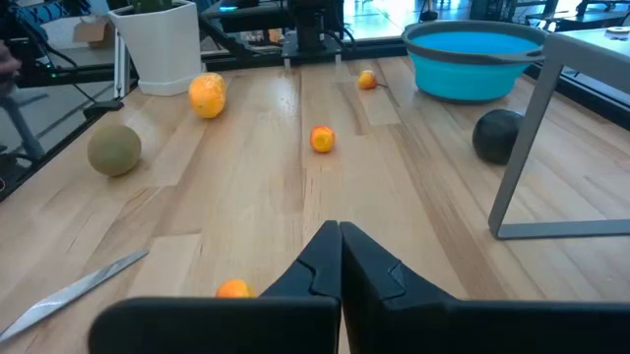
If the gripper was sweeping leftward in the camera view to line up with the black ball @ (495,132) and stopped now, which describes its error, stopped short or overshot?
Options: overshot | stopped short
overshot
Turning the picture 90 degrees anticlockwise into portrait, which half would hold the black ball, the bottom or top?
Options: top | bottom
top
